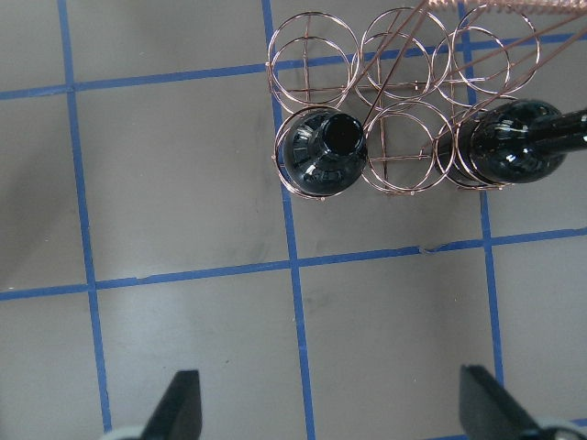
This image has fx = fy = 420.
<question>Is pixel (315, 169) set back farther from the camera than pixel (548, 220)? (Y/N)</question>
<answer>N</answer>
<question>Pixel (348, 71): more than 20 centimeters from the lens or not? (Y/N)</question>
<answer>Y</answer>
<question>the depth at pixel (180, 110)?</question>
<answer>50.6 centimeters</answer>
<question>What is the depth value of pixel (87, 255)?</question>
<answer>50.7 centimeters</answer>
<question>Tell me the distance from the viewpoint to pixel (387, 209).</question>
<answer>51.4 centimeters</answer>
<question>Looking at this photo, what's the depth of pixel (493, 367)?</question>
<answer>52.1 centimeters</answer>
